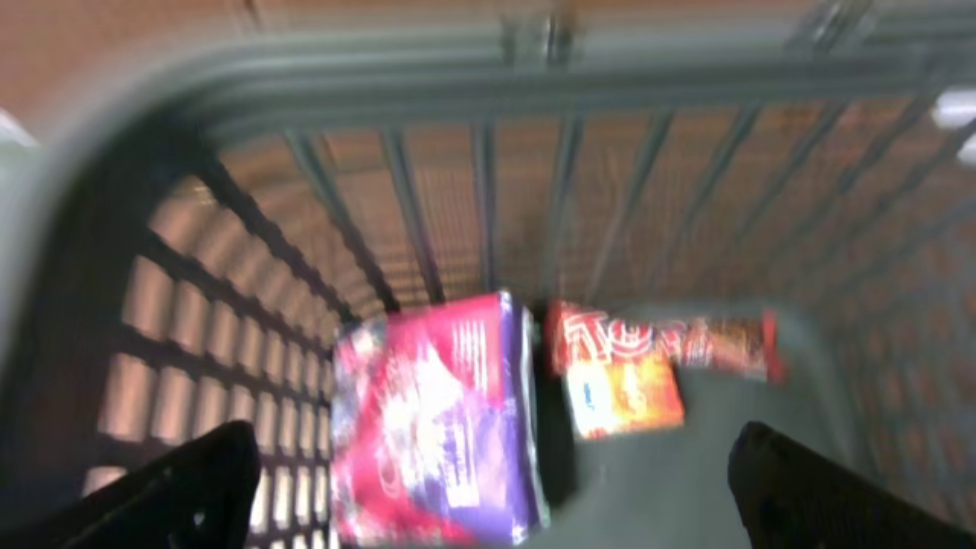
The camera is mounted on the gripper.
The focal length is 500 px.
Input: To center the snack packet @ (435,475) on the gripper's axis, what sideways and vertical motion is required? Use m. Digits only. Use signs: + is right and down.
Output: -0.030, 0.146
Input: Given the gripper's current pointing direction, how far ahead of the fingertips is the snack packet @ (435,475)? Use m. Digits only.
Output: 0.125
